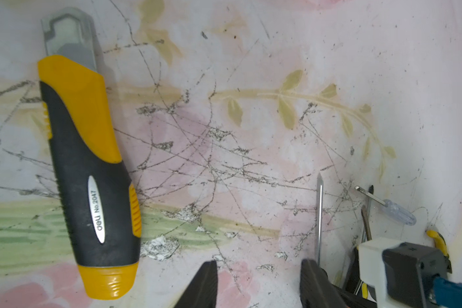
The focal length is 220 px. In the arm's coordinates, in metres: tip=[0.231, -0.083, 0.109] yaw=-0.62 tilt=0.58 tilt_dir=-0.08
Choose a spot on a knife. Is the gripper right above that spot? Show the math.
Knife: at (91, 175)
Spot straight below the gripper: (201, 196)
Offset right in the picture ≈ -0.065 m
Offset up in the picture ≈ 0.031 m
Picture right, in the arm's axes = (cos(yaw), sin(yaw)) = (cos(-0.62), sin(-0.62)) = (0.814, -0.581)
Picture up, in the arm's axes = (-sin(yaw), cos(yaw)) = (0.581, 0.814)
Move = offset right × picture right + offset up × picture up = -0.065 × (0.814, -0.581) + 0.031 × (0.581, 0.814) = (-0.035, 0.063) m
Target = tip + move = (0.231, -0.083) + (-0.035, 0.063) = (0.196, -0.020) m
Length of the move = √((-0.035)² + 0.063²) = 0.072 m
Lined up (within 0.02 m)? 0.072 ≥ 0.02, so no
